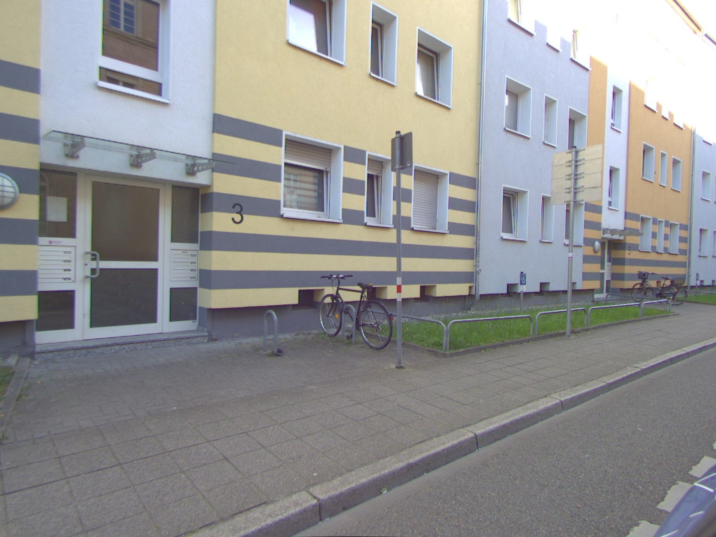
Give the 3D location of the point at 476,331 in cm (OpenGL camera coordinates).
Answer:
(206, -106, -780)

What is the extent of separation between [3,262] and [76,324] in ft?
3.74

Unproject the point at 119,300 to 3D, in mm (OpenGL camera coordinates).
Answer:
(-3279, -413, -6051)

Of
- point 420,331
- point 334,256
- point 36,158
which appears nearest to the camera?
point 36,158

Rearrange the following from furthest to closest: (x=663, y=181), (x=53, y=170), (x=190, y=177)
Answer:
1. (x=663, y=181)
2. (x=190, y=177)
3. (x=53, y=170)

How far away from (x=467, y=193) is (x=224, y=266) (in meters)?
6.37

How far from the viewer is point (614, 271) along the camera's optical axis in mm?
17050

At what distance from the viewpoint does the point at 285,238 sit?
731cm

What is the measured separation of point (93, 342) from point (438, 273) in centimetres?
685

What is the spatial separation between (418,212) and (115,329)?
6.42 metres

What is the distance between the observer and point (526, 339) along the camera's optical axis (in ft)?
25.3

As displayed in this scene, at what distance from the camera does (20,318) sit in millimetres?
4994

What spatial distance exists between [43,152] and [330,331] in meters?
4.48

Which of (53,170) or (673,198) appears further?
(673,198)

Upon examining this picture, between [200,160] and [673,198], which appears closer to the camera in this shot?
[200,160]

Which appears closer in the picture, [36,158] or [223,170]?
[36,158]

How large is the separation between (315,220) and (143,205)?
121 inches

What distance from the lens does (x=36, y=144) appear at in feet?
16.4

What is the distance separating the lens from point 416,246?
952 centimetres

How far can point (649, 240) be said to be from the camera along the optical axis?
60.5 feet

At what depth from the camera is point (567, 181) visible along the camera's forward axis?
8.71 metres

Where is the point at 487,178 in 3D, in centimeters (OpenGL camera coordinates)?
(326, 218, -1120)

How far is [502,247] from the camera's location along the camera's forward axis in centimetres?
1171
